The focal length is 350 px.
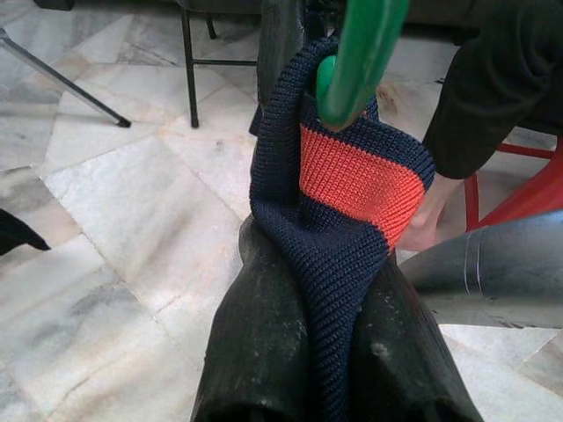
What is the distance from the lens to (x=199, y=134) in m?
1.043

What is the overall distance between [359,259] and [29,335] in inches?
37.01

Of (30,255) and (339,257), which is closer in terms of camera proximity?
(339,257)

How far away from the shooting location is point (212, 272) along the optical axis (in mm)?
853

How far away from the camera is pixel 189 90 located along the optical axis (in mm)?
1012

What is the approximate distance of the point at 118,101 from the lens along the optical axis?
3.578 feet

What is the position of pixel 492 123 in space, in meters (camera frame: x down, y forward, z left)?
(-0.142, 0.564, -0.330)

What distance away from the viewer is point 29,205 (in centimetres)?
91.1

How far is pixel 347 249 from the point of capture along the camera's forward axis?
6.3cm

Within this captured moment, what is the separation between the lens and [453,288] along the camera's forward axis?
0.342 m

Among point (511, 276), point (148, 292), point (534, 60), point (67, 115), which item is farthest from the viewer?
point (67, 115)

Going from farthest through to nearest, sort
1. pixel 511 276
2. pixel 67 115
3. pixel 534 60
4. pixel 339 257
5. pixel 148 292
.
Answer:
1. pixel 67 115
2. pixel 148 292
3. pixel 534 60
4. pixel 511 276
5. pixel 339 257

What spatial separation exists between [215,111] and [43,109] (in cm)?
52.7

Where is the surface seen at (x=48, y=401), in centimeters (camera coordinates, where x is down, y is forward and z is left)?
(38.3, 70.3, 48.1)

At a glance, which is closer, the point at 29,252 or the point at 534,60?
the point at 534,60

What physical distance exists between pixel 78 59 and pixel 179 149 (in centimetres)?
54.4

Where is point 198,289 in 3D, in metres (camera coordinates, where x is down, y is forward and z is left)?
(0.183, 0.829, 0.207)

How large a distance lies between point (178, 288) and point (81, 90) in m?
0.599

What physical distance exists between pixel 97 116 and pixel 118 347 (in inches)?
27.29

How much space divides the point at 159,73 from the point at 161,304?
0.768 metres

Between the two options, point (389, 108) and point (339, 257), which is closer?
point (339, 257)

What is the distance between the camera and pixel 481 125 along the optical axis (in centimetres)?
57.2

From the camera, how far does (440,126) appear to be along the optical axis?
63.5 centimetres
